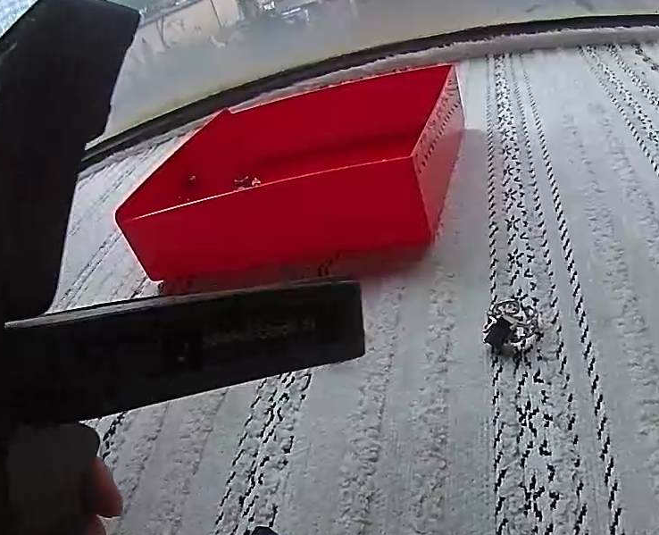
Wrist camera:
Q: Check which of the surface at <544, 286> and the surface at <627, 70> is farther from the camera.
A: the surface at <627, 70>
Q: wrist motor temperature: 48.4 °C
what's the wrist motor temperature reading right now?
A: 48.4 °c
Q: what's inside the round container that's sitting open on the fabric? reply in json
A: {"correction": "the open container is rectangular, not round", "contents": "a few small dark or silvery bits"}
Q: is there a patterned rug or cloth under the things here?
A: yes, there's a pale striped textile with dark woven marks.
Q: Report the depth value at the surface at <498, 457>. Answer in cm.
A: about 17 centimetres
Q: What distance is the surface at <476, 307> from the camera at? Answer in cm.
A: about 24 centimetres
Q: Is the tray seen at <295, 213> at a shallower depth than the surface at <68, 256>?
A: yes
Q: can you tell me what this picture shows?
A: a dark gripper is held over a pale striped textile with an open red bin and a small silvery and black object lying on it.
